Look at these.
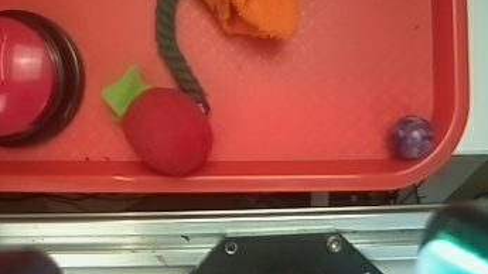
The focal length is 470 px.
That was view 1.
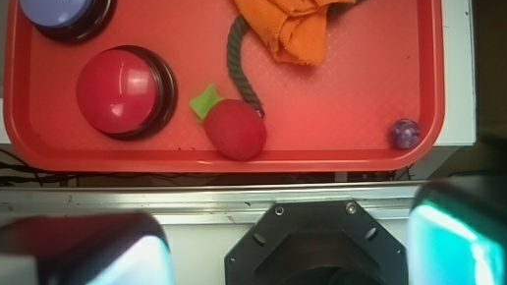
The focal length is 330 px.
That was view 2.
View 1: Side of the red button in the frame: left.
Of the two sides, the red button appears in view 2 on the left.
